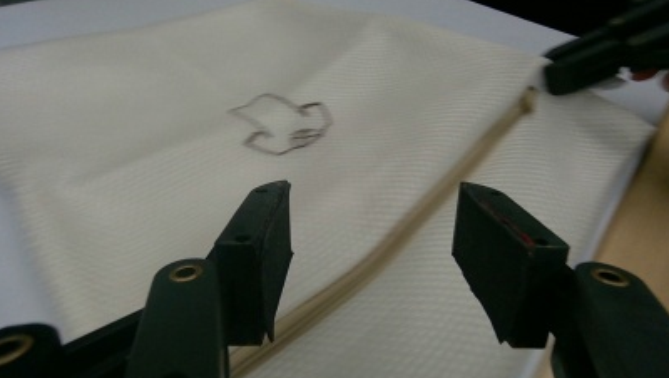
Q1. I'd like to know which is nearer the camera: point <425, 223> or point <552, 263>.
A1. point <552, 263>

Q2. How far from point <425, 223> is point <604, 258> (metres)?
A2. 0.099

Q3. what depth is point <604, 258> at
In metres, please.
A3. 0.196

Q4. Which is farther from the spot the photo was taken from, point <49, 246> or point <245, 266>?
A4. point <49, 246>

